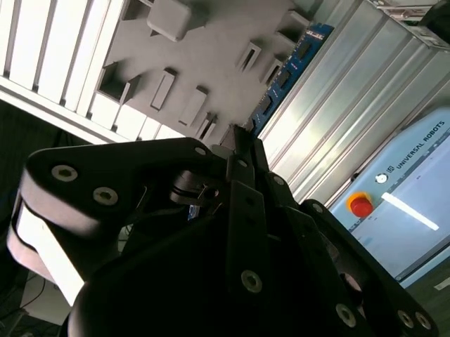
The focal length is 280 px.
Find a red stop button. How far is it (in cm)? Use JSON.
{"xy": [361, 207], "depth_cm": 40.1}
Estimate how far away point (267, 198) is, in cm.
12.0
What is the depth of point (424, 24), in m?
0.21
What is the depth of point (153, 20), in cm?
21.2
